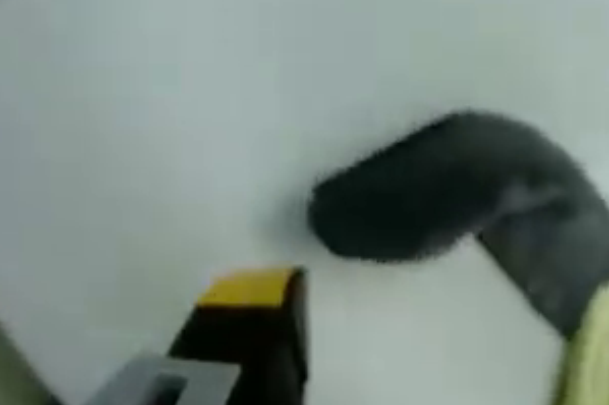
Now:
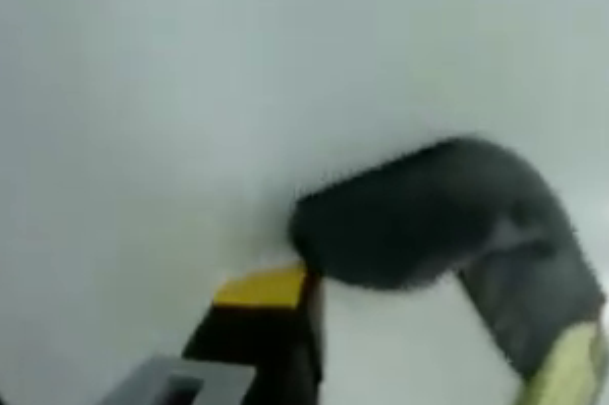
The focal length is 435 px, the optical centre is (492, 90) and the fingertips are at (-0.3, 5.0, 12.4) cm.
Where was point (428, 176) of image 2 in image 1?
[435, 151]
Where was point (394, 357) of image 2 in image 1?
[426, 326]
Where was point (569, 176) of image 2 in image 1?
[584, 137]
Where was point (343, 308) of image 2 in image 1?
[365, 283]
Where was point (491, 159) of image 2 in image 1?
[496, 129]
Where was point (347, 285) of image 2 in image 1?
[365, 261]
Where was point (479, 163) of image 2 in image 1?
[484, 134]
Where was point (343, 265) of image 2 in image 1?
[359, 243]
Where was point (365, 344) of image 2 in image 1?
[393, 317]
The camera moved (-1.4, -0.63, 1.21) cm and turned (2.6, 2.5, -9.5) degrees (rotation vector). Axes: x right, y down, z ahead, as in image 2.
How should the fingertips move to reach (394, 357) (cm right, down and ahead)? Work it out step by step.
In image 1: (426, 326)
Lens distortion: too large to triangulate
Estimated depth ≈ 17.1 cm
Right of the camera ≈ -4.6 cm
Down from the camera ≈ 12.4 cm
From the fingertips = (right, down, depth) - fingertips = (-4.6, 12.4, 17.1) - (-0.3, 5.0, 12.4) = (-4.3, 7.4, 4.7) cm
Between the fingers? no
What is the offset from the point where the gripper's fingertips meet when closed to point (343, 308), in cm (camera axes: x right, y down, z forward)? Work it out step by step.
In image 1: (365, 283)
Lens distortion: too large to triangulate
Estimated depth ≈ 15.0 cm
Right of the camera ≈ -5.9 cm
Down from the camera ≈ 8.7 cm
From the fingertips = (right, down, depth) - fingertips = (-5.9, 8.7, 15.0) - (-0.3, 5.0, 12.4) = (-5.6, 3.7, 2.6) cm
Between the fingers? no
